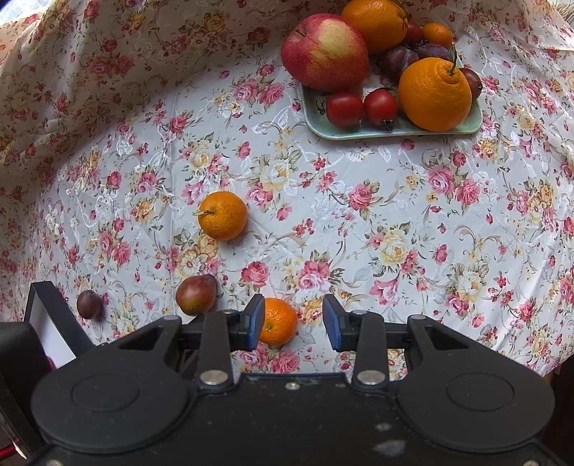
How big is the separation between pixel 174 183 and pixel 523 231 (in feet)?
1.198

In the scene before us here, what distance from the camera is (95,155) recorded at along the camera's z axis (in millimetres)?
272

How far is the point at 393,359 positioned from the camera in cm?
21.3

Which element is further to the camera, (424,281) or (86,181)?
(86,181)

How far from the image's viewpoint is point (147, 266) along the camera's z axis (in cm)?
25.1

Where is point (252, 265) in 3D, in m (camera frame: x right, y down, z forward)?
(-0.038, 0.028, 0.237)

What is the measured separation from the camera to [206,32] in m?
0.210

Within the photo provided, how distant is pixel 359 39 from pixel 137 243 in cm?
29.1

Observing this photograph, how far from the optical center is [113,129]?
0.270 meters

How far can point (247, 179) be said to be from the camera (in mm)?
242

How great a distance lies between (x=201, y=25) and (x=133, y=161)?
0.170 meters

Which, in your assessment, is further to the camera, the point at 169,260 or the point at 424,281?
the point at 169,260

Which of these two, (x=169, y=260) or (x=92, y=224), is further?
(x=92, y=224)

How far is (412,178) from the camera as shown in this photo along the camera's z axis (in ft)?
0.730

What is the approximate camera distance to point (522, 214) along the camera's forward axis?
201mm

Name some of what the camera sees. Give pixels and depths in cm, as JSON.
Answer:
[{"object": "green tray", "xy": [395, 131], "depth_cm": 21.7}]

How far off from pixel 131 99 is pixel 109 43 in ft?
0.312

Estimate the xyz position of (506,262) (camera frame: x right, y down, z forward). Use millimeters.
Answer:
(209, 27, 204)
